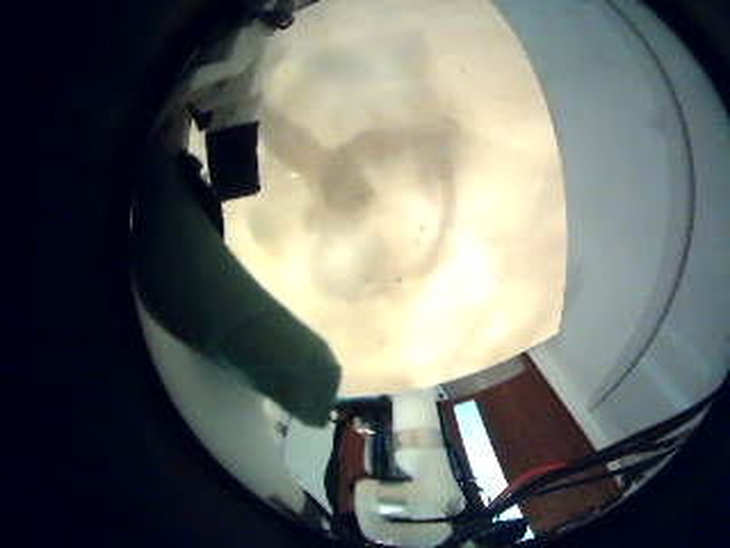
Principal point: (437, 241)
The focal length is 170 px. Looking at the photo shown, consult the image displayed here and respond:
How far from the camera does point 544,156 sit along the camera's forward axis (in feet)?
0.62

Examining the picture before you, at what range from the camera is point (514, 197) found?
19.7 cm

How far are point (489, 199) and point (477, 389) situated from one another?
152.6 centimetres

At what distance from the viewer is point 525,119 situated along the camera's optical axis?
173 mm

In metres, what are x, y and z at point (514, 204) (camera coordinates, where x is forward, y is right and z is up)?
(0.199, 0.094, 0.046)

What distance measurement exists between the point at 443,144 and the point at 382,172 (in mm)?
72

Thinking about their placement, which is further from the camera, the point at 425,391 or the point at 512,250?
the point at 425,391

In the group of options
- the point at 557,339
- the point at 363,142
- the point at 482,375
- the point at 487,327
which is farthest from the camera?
the point at 482,375

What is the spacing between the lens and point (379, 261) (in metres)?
0.19

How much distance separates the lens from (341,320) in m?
0.20

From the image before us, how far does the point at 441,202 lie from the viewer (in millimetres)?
185

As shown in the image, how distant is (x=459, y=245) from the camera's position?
0.660 ft

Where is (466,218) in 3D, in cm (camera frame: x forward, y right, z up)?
(19.4, 3.2, 2.7)

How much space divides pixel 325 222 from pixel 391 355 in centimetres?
21.5

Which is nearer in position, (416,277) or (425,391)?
(416,277)

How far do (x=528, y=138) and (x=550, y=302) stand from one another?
26.6cm

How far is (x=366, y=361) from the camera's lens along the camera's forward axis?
0.23m

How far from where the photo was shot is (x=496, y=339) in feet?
0.84

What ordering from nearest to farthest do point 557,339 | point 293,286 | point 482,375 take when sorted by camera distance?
point 293,286 → point 557,339 → point 482,375

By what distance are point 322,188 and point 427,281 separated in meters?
0.16

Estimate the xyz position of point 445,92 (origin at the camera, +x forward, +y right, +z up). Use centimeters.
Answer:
(15.3, 0.8, 16.6)

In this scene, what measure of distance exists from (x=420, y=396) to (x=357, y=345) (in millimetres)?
192

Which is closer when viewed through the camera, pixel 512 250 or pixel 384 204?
pixel 384 204
